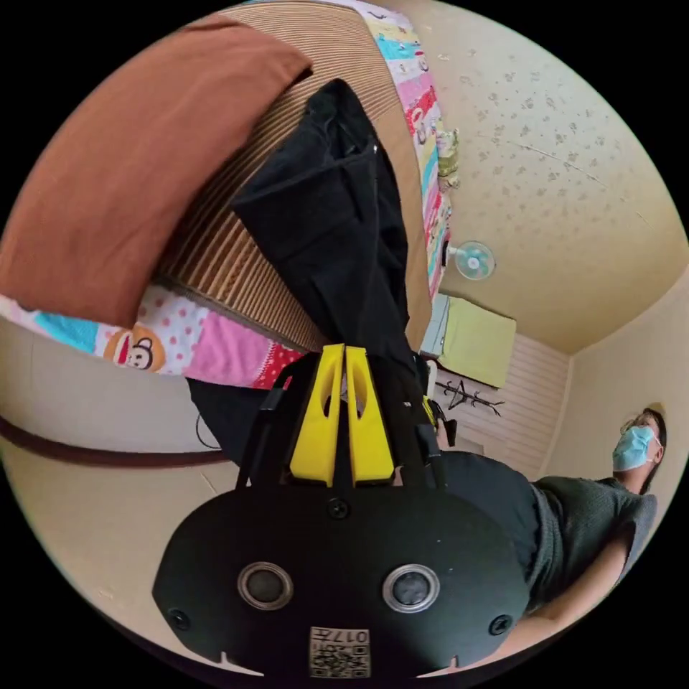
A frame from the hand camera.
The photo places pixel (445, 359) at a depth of 2.2 metres.
